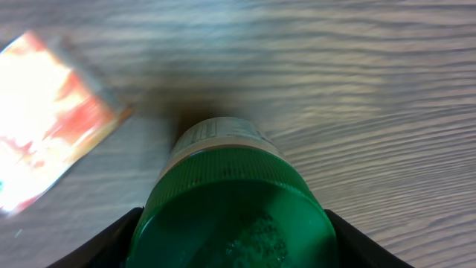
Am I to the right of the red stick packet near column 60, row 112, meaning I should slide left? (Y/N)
Y
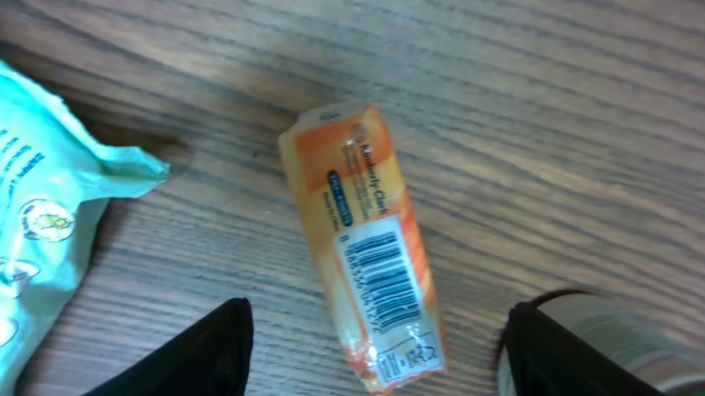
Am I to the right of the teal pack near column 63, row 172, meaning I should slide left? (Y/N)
Y
